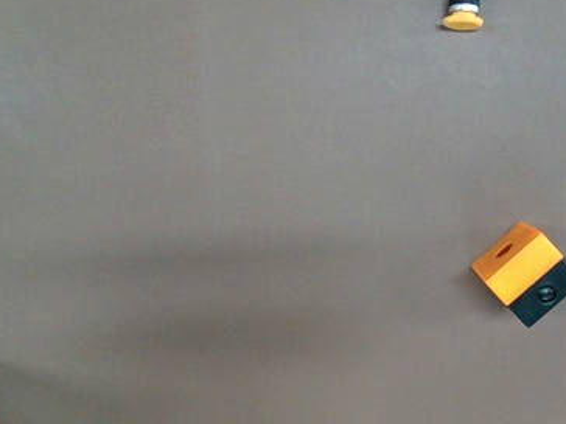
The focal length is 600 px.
Input: What is the depth value of point 181,173, in cm? Leave out the unit.
Output: 65.4
Input: Give me the range from the camera to point 47,392. [cm] Leave out the unit.
Output: 70.7
Input: Next, the distance between point 223,356 and point 47,392. [cm] Leave out the unit.
Output: 21.0
Input: Determine the distance from point 181,173 to point 115,156. [cm] Leave out the unit.
Output: 7.2
